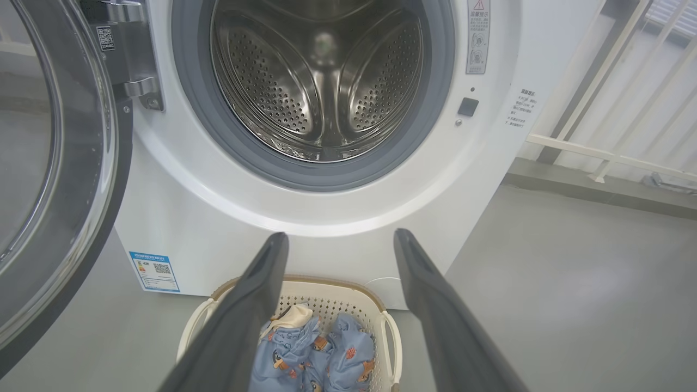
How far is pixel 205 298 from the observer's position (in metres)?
0.516

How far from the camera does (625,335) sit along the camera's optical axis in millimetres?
628

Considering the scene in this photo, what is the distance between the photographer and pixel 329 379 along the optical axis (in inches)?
14.92

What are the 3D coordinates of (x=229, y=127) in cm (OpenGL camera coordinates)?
(-15.0, 7.8, -33.5)

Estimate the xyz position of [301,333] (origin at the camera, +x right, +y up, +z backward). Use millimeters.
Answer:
(-70, -218, -399)

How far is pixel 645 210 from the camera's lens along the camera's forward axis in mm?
1153

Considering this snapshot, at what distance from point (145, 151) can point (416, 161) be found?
35.6cm

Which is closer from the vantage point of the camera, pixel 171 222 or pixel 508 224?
pixel 171 222

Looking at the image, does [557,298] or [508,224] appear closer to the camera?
[557,298]

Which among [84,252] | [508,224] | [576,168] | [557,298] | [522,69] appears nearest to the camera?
[84,252]

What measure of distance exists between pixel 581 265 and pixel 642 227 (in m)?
0.626

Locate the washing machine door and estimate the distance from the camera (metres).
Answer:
(60,179), 0.207 metres

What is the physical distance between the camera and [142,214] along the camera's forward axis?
1.254ft

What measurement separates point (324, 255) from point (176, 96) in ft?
1.019

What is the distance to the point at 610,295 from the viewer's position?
0.736 meters

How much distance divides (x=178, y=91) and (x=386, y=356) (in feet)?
1.460

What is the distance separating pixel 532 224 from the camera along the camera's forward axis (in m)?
0.984

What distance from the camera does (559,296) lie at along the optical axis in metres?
0.706
